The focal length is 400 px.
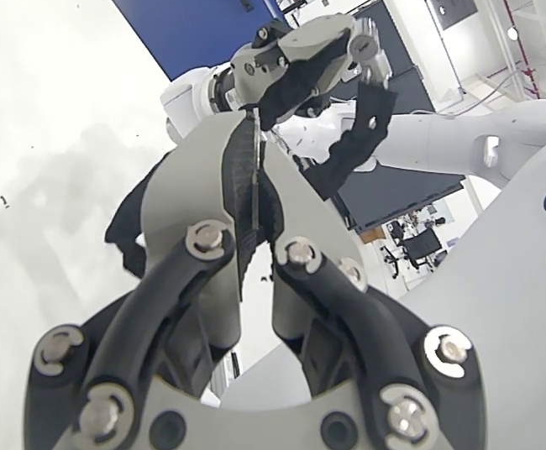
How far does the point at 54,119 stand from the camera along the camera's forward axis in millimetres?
437

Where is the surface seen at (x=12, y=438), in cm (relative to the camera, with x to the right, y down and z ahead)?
(-17.7, 14.5, 28.5)

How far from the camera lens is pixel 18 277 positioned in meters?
0.333

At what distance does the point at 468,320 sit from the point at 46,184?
0.428 meters

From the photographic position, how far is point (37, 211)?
37.3 centimetres

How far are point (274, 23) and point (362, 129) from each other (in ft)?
0.381

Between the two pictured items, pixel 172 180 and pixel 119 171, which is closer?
pixel 172 180

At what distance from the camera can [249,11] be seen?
1.096 meters

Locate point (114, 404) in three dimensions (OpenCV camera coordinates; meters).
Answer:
(-0.024, 0.027, 0.065)

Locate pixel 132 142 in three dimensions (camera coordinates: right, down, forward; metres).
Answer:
(-0.205, -0.118, 0.567)

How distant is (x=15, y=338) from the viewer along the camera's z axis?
1.025 feet

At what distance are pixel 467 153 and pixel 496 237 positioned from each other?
200mm

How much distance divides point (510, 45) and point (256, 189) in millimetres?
8072

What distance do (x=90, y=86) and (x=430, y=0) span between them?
23.696ft

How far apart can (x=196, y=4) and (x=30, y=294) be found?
1044mm

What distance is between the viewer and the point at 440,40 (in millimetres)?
6415

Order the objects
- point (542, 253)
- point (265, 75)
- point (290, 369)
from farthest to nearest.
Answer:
point (290, 369) > point (542, 253) > point (265, 75)

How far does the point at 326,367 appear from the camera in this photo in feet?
0.295

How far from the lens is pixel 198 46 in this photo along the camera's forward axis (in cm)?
115.3

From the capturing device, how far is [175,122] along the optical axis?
41.3 centimetres

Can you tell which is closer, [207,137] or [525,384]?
[207,137]

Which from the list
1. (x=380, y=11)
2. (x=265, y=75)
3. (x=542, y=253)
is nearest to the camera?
(x=265, y=75)

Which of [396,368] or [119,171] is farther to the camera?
[119,171]
